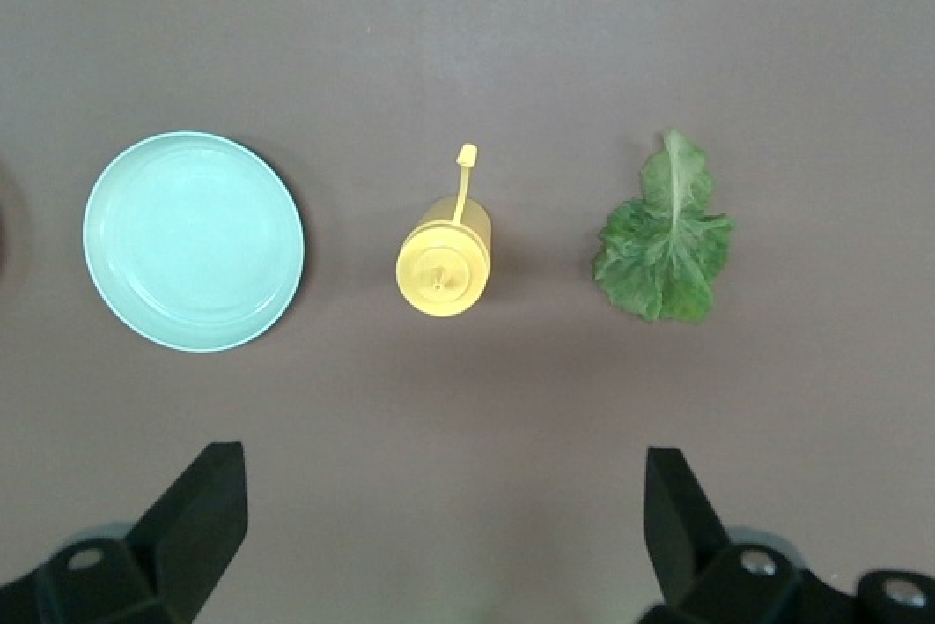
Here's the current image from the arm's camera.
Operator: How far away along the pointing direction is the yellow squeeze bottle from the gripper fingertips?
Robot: 11.3 in
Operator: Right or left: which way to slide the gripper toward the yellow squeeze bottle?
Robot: left
